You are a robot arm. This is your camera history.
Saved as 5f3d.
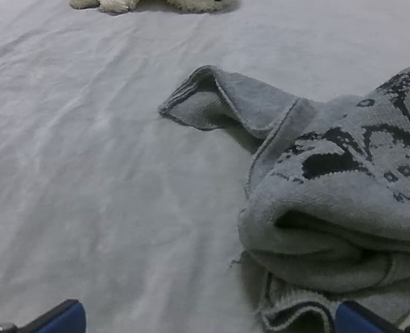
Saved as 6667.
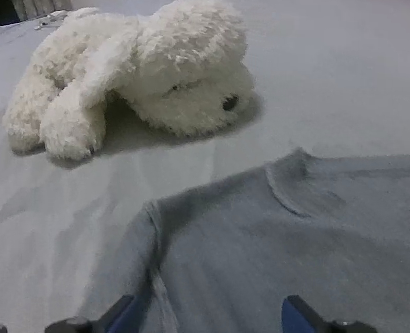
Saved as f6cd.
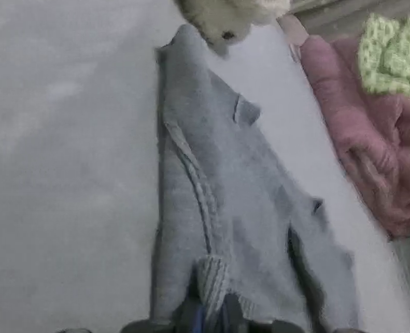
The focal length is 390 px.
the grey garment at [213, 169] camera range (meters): 0.21
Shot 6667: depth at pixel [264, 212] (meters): 0.24
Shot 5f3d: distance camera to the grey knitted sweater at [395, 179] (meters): 0.20
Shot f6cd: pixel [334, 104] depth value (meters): 1.03
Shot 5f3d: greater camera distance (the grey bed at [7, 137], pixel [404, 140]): grey bed at [7, 137]
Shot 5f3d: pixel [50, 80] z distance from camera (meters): 0.38
